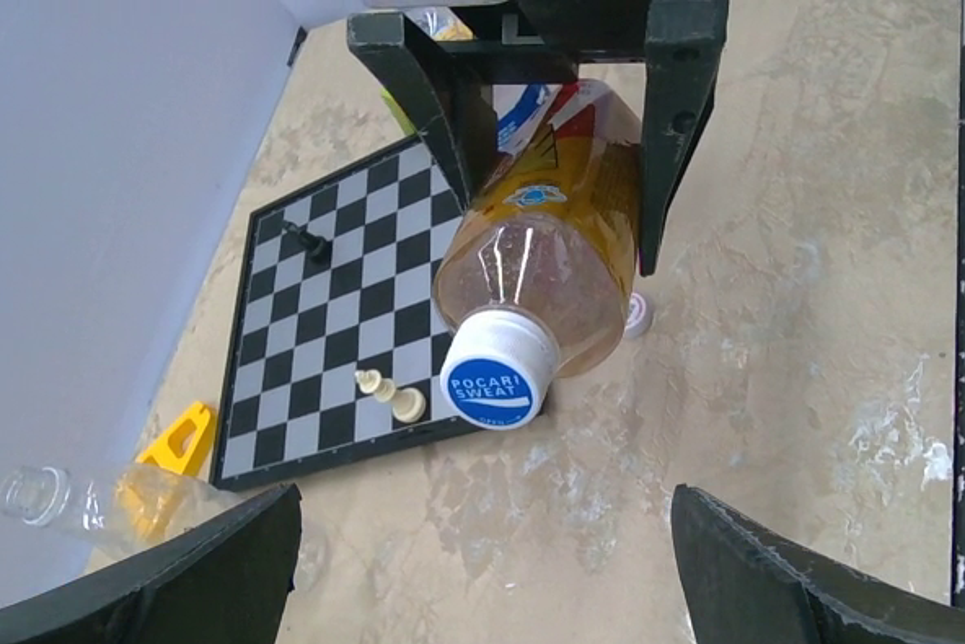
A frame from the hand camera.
forward distance from the jaw tips along the approach axis to the white cap at (502,359): 4 centimetres
fingertips to the blue label at (488,392) along approach axis: 4 centimetres
